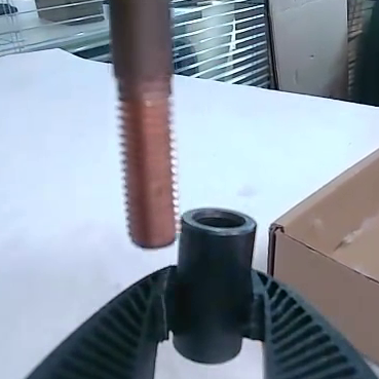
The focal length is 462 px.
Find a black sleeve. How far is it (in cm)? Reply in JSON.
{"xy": [216, 243], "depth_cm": 11.3}
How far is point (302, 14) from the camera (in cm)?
107.4
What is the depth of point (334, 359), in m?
0.094
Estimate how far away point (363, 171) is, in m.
0.238
